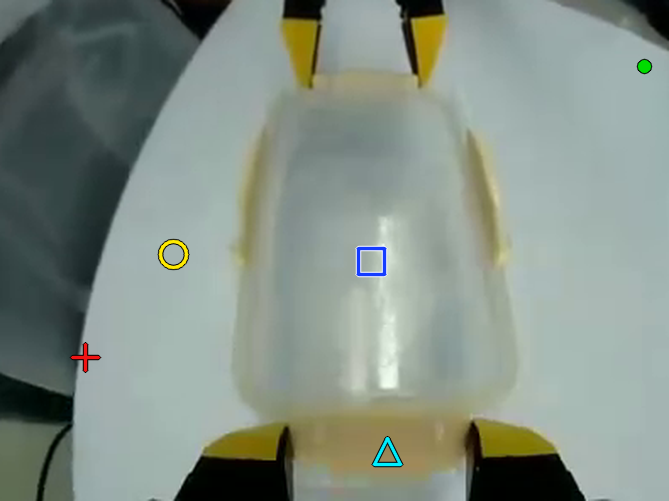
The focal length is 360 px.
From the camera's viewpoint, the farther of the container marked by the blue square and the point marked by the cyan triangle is the container marked by the blue square.
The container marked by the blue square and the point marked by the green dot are 26.7 inches apart.
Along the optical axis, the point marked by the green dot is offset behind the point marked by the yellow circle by 6.2 inches.
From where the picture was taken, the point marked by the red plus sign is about 8.5 inches away.
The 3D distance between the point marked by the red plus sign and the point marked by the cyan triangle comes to 9.2 inches.
